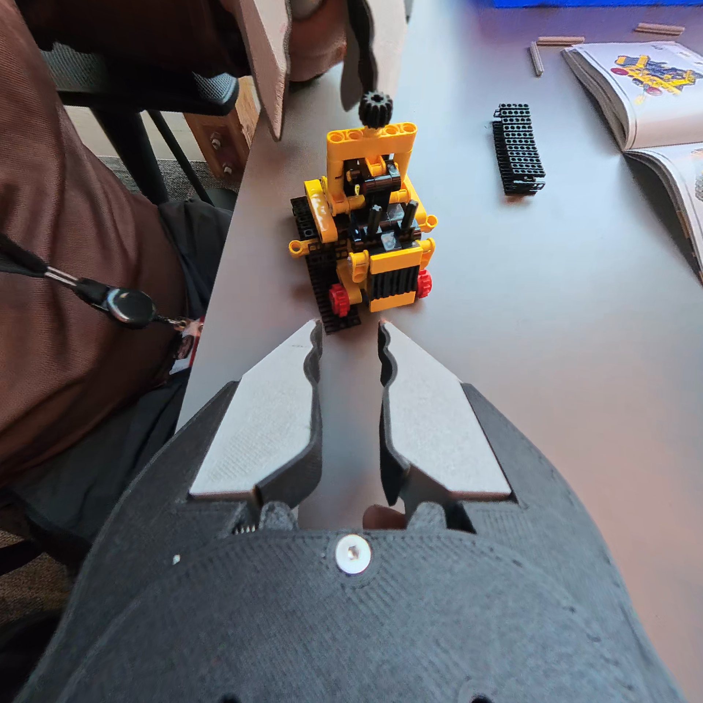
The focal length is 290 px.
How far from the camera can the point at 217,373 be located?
161 millimetres

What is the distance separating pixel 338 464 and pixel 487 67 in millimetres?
335

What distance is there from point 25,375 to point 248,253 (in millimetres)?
178

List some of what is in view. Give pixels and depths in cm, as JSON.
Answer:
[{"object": "black track", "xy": [323, 274], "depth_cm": 17.6}, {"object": "vehicle", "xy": [372, 228], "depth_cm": 13.1}, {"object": "open instruction booklet", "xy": [646, 95], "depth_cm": 21.4}, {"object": "small black gear", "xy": [374, 108], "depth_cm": 11.1}]

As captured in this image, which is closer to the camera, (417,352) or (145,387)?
(417,352)

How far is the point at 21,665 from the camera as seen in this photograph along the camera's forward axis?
1.667ft

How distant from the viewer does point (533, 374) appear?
162 millimetres

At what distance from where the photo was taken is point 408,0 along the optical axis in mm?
152

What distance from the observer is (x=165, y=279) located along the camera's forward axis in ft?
1.01

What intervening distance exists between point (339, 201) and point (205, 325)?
0.10 meters

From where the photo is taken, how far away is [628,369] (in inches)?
6.41

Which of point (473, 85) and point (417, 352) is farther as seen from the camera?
point (473, 85)

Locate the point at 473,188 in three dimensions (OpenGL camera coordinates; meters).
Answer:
(0.085, 0.113, -0.206)

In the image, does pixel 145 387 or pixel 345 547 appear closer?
pixel 345 547

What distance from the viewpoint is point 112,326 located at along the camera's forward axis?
0.804 ft

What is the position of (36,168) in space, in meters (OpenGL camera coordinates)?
(-0.211, 0.123, -0.197)

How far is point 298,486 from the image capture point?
0.07 metres

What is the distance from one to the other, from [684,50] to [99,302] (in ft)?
1.66
